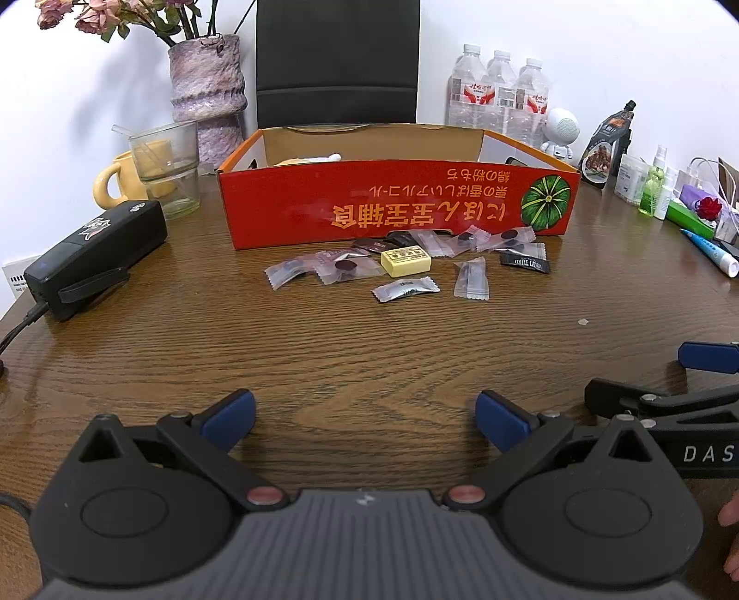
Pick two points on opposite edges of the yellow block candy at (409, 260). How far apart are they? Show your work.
Real size ≈ 3.6 cm
Edge pixels: (382, 266), (430, 256)
Size in pixels = √((430 − 382)² + (266 − 256)²) = 49 px
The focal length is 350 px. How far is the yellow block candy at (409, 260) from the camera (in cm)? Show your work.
Distance from the camera = focal length × real size / size in pixels = 350 × 3.6 / 49 = 25.7 cm
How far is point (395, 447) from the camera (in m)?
0.141
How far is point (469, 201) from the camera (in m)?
0.276
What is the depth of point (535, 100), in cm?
52.2
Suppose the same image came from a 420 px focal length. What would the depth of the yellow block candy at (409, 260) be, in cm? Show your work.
Distance from the camera = focal length × real size / size in pixels = 420 × 3.6 / 49 = 30.9 cm
